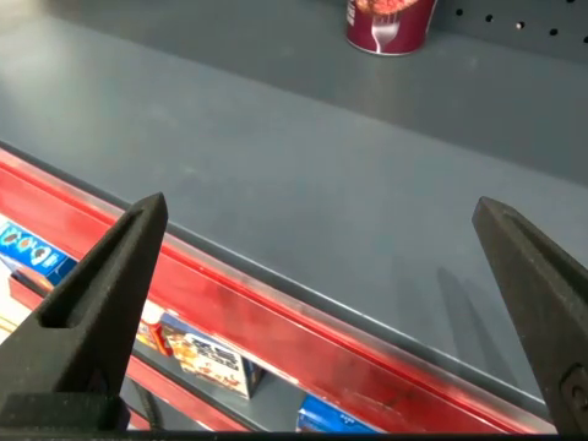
Prompt: How far is the point at 153,69 from where the picture was taken?
1: 327 millimeters
2: 461 millimeters
3: 232 millimeters
Response: 1

Prompt: What distance is the point at 485,349 from the camera at?
1: 403 millimeters
2: 625 millimeters
3: 260 millimeters
4: 168 millimeters
Response: 4

Prompt: Is the point at 415,183 more than 400 millimeters from where the picture was taken?
1: Yes
2: No
Response: 2

Prompt: Give me the depth of the point at 283,22.
1: 199 millimeters
2: 392 millimeters
Response: 2

Prompt: What is the distance between the camera and the point at 151,207?
1: 63 millimeters
2: 116 millimeters
Response: 2

Prompt: Which is further off, the point at 338,261 or the point at 12,93?
1: the point at 12,93
2: the point at 338,261
Response: 1

Prompt: Give me the direct distance from the point at 485,349 to the point at 12,93.
1: 597 millimeters
2: 354 millimeters
3: 210 millimeters
Response: 2

Prompt: dist the point at 153,69 to the point at 151,207?
1: 254 millimeters
2: 175 millimeters
Response: 1

